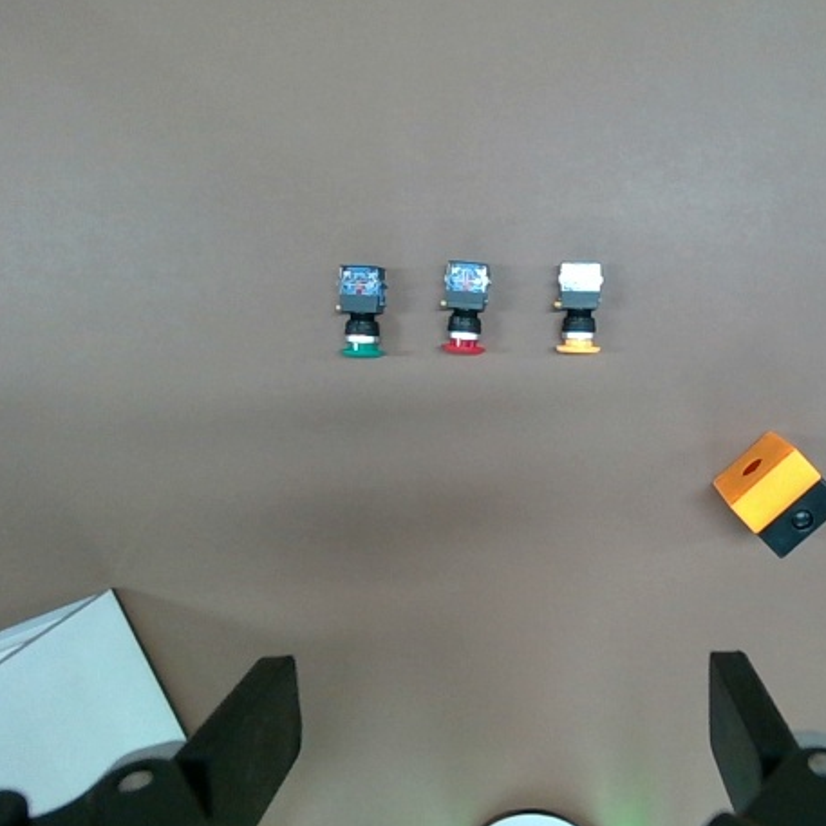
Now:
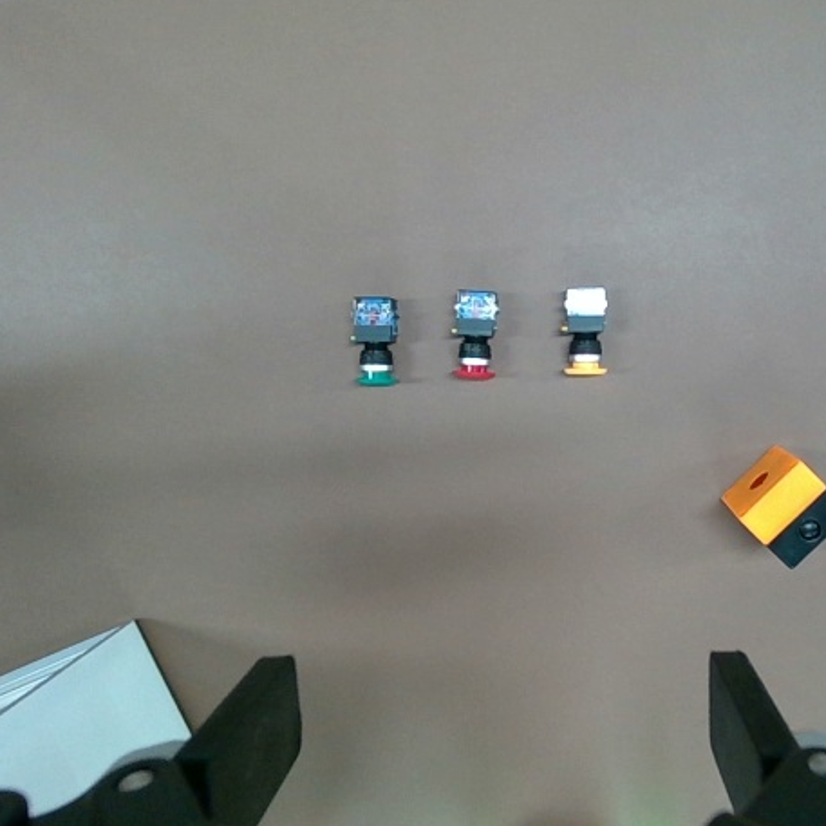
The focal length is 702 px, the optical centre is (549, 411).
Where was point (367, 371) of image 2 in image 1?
[353, 342]
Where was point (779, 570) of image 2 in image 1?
[769, 558]
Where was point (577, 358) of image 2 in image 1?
[570, 335]
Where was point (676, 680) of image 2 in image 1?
[661, 664]
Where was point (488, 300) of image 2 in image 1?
[480, 272]
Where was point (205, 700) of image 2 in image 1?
[186, 674]
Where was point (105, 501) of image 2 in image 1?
[82, 468]
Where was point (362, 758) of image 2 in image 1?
[342, 732]
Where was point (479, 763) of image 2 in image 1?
[460, 741]
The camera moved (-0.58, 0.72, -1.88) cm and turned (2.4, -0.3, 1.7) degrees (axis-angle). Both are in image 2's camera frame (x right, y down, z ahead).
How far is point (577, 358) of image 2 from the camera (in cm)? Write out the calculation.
Match in image 1: (570, 335)
Lens distortion: small
With the camera's turn undone = (570, 335) rotated by (-2.4, 0.3, -1.7) degrees = (572, 364)
Shift in y = 364 − 358 = 6 px, too small to triangulate
Depth ≈ 62.3 cm
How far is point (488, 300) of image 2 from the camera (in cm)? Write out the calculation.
Match in image 1: (480, 272)
Lens distortion: small
With the camera's turn undone = (480, 272) rotated by (-2.4, 0.3, -1.7) degrees = (481, 304)
Shift in x = 481 − 488 = -7 px, too small to triangulate
Depth ≈ 61.9 cm
